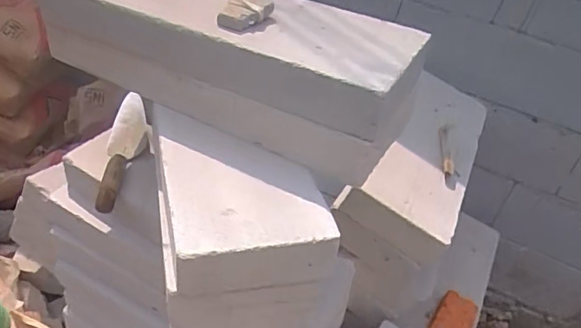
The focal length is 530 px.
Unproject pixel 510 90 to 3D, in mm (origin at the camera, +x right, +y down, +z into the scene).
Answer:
(539, -183, 1370)

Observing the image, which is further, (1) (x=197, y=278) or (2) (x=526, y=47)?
(2) (x=526, y=47)

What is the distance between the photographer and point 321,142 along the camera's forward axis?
688 millimetres

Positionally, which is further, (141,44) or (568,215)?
(568,215)

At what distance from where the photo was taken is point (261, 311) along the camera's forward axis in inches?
26.88

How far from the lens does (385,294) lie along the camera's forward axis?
104.6 cm

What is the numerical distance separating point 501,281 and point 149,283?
1.086 meters

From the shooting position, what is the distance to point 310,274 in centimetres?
67.2

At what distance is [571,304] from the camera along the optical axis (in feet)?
5.191

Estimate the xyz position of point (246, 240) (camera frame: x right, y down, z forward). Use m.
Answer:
(-0.052, 0.088, 0.618)

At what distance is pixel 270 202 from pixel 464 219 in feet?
2.845

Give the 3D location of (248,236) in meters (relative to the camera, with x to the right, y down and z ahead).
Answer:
(-0.050, 0.084, 0.623)

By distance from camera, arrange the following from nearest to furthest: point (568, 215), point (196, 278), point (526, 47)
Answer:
1. point (196, 278)
2. point (526, 47)
3. point (568, 215)

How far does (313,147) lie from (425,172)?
0.435 metres

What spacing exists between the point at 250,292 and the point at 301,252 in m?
0.085

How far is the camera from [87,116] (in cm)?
158.0

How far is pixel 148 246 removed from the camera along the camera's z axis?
3.054 ft

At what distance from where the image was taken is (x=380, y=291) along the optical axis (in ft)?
3.430

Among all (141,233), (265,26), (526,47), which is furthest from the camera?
(526,47)

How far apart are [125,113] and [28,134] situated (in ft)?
2.324

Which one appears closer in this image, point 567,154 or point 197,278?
point 197,278

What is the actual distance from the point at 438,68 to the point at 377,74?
797 millimetres

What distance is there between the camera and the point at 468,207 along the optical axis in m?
1.529
